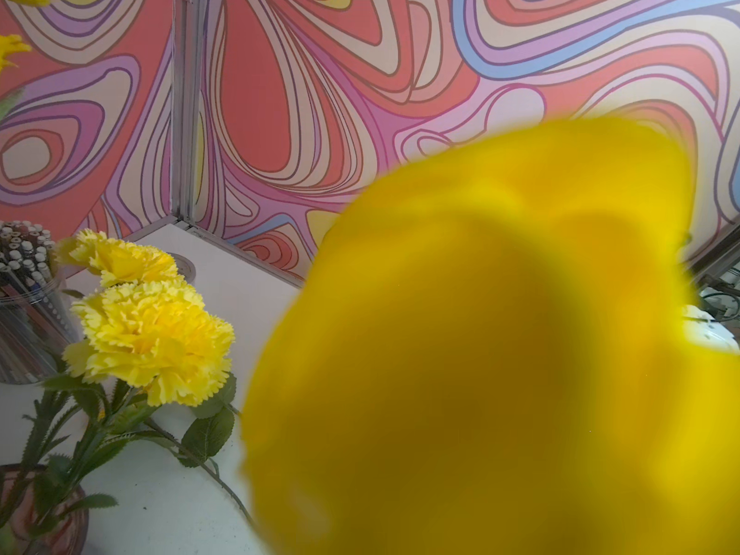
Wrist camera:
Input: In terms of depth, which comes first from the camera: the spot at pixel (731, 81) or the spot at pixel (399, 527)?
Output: spot at pixel (399, 527)
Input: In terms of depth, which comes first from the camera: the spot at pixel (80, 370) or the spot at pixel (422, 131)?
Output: spot at pixel (80, 370)
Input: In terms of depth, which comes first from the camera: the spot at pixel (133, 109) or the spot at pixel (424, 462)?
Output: spot at pixel (424, 462)
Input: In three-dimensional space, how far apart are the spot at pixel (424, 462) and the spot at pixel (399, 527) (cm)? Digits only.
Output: 1.4
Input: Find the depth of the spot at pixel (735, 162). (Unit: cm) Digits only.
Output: 46.2
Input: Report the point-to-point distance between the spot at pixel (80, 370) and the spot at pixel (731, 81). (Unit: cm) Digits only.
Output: 77.4
